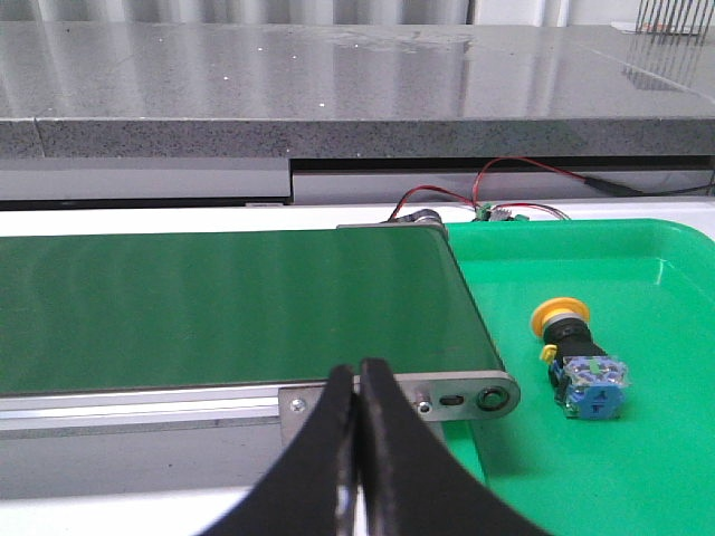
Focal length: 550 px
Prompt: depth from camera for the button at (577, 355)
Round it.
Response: About 13 inches.

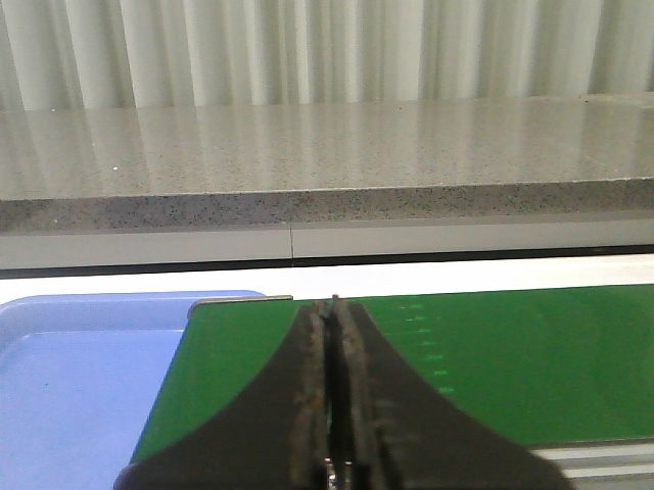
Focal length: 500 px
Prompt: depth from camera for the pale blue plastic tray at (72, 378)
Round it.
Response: About 16 inches.

